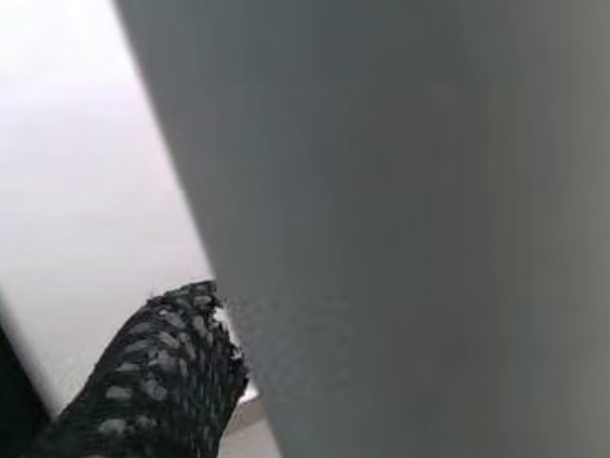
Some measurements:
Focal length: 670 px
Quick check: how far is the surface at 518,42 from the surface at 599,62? Around 0.009 metres, point to point.
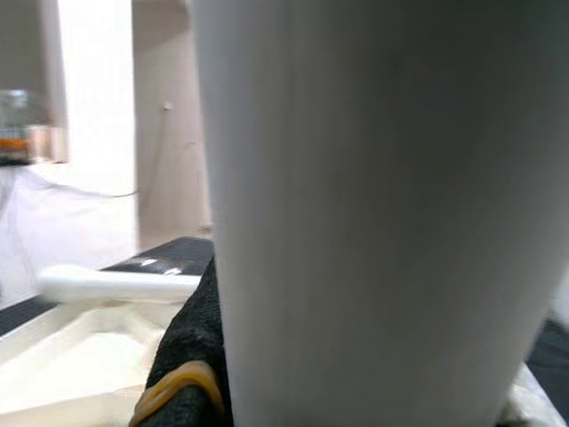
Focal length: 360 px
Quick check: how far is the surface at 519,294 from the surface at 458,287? Around 0.013 metres, point to point.
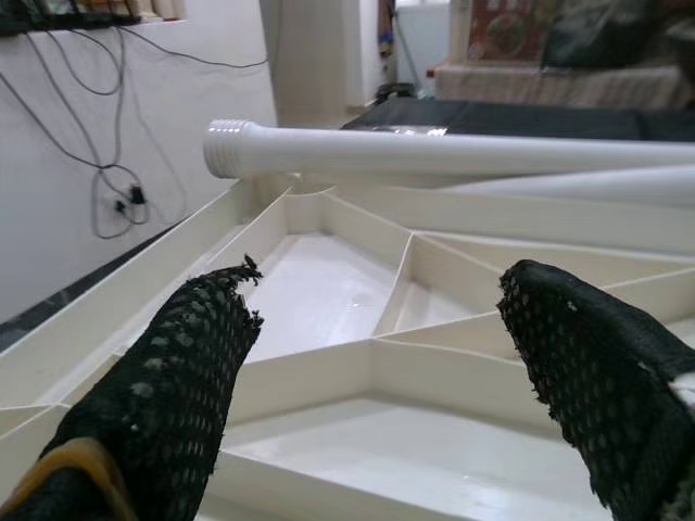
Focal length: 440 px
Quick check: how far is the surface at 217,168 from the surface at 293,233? Around 0.070 metres, point to point.
